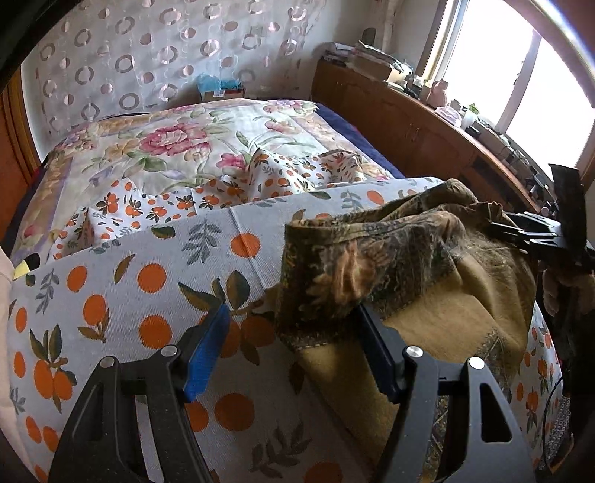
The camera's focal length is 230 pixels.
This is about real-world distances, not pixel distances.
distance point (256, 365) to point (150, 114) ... 115.5cm
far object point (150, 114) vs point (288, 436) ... point (150, 114)
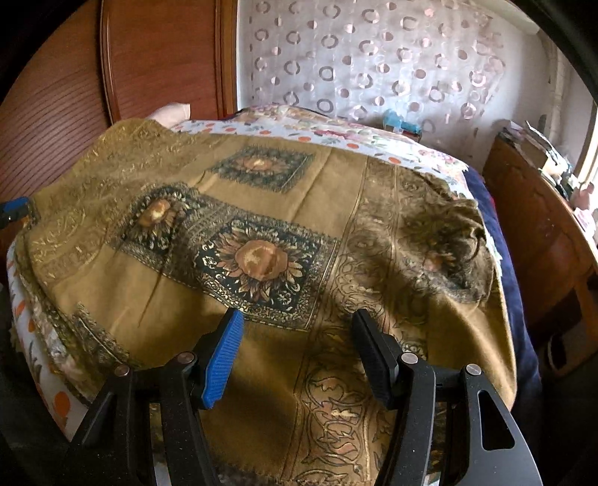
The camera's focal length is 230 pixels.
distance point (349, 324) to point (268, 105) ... 146.0cm
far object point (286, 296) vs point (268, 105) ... point (268, 105)
